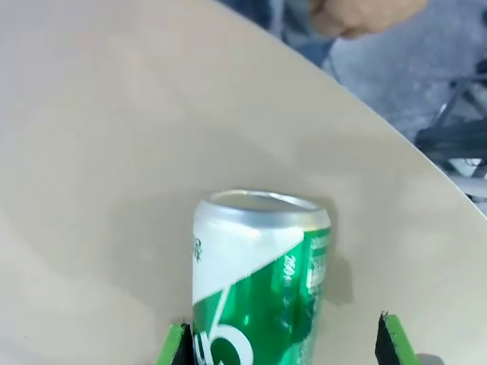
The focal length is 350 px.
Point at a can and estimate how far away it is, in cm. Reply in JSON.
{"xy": [259, 240], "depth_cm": 11.4}
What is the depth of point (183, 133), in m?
0.16
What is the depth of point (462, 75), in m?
0.90
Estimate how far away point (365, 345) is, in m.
0.18
